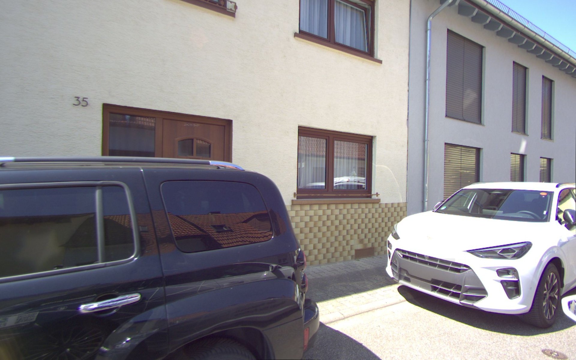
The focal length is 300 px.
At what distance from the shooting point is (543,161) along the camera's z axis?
1126 centimetres

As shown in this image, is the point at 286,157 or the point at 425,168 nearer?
the point at 286,157

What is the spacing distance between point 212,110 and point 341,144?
122 inches

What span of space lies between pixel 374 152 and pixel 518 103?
23.9ft

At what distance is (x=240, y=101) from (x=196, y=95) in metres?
0.70

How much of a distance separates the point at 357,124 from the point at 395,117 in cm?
120

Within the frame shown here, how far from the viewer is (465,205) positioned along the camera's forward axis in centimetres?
553

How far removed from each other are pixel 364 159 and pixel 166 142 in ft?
13.3

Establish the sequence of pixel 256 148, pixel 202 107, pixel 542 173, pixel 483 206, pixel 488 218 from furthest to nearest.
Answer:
pixel 542 173, pixel 483 206, pixel 256 148, pixel 202 107, pixel 488 218

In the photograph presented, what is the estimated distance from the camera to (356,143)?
684 centimetres

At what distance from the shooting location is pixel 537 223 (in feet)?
11.3

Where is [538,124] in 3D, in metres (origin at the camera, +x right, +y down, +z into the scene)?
(9.27, -2.07, 11.00)

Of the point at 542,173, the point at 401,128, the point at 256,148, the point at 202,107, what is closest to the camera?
the point at 202,107

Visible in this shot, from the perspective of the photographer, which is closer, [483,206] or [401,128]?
[483,206]

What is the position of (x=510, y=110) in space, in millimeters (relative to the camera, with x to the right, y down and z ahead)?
(7412, -2323, 9931)

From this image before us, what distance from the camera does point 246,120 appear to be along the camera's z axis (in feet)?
15.7

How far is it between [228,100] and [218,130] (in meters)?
0.47

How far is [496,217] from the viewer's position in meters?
3.76

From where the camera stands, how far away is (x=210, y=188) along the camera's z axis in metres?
1.78

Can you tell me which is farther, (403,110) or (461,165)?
(461,165)

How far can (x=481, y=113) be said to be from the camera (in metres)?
8.70

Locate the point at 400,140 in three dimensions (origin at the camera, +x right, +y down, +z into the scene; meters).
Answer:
(2.54, -0.92, 6.79)

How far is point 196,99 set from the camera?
443cm
